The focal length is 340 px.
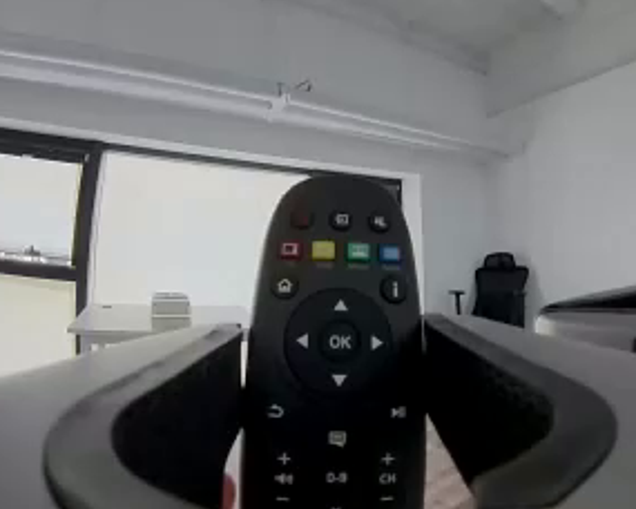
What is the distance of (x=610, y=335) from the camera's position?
0.127m

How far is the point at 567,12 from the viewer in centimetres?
213.7

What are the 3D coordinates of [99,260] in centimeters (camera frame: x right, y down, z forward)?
(-147.5, 10.0, 211.6)

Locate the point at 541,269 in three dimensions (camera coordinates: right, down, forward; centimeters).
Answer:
(205.9, 22.6, 285.2)

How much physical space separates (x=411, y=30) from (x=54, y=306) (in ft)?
12.268

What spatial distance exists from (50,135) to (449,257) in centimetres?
338.1

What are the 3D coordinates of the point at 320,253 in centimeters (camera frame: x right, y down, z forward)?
(0.1, 0.0, 11.1)

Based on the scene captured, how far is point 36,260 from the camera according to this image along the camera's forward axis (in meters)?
2.034

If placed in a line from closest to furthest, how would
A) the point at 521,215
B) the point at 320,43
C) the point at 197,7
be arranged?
1. the point at 197,7
2. the point at 320,43
3. the point at 521,215

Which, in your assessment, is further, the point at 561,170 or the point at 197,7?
the point at 561,170

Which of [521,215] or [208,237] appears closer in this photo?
[208,237]

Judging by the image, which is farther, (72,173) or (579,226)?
(579,226)

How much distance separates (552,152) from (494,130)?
73.4cm

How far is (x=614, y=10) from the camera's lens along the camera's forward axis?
181.1cm

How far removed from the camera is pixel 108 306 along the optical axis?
1.786 metres

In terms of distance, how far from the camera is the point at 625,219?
2.141m

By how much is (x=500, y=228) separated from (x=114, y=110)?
353.5 cm

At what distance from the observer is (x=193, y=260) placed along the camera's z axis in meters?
2.407

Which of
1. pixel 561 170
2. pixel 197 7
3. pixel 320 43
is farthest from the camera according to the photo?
pixel 561 170

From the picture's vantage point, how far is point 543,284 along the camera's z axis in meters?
2.833

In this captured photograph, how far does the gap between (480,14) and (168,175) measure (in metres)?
3.168

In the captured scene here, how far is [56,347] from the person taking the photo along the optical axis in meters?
2.003

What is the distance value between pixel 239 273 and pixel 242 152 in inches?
35.87
